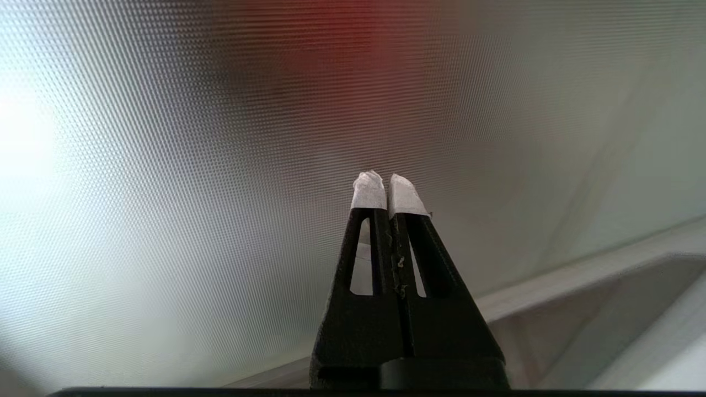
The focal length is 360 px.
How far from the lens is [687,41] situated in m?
0.27

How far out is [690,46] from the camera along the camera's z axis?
0.907 feet

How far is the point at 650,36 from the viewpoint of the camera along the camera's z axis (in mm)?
264
